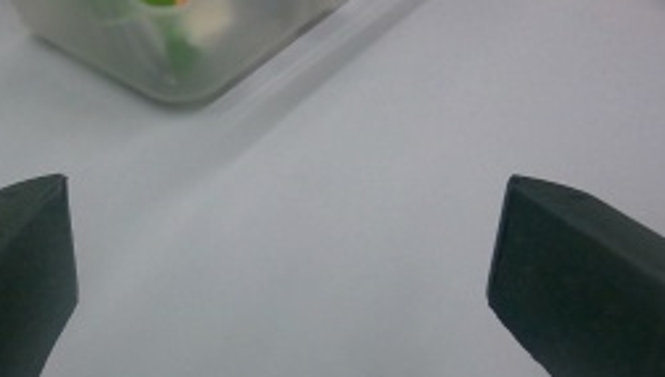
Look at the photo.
> I'd like the distance from the camera to the point at column 127, row 48.
[1] 8.8 in [2] 5.8 in
1
> I'd like the distance from the camera to the point at column 431, row 64.
[1] 10.5 in [2] 2.6 in [3] 5.2 in [4] 1.3 in
1
> I'd like the distance from the camera to the point at column 130, row 90.
[1] 18.3 in [2] 10.0 in
2
> I'd like the distance from the camera to the point at column 1, row 214.
[1] 3.2 in [2] 1.7 in
1
> I'd like the distance from the camera to the point at column 252, row 243.
[1] 15.2 in [2] 7.6 in
2
> I'd like the distance from the camera to the point at column 69, row 119.
[1] 20.4 in [2] 9.4 in
2
